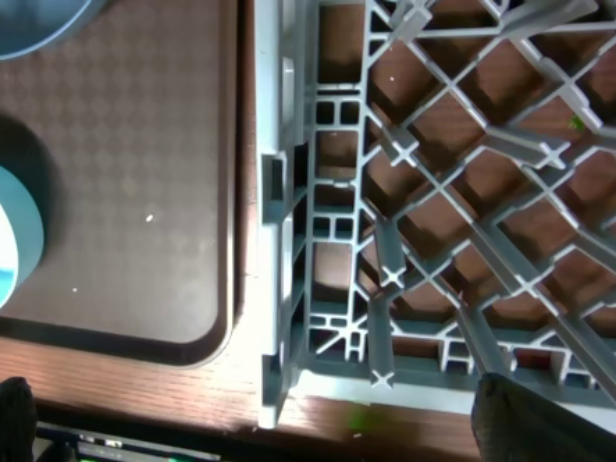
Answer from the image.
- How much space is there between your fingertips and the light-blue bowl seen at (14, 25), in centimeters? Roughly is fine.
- 30 centimeters
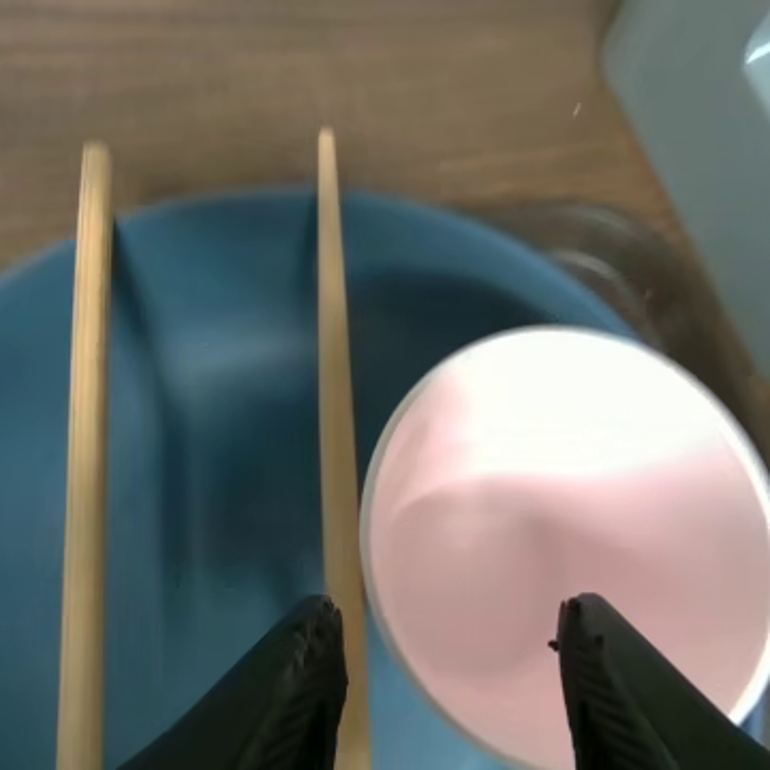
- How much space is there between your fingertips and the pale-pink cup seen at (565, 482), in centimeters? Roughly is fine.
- 5 centimeters
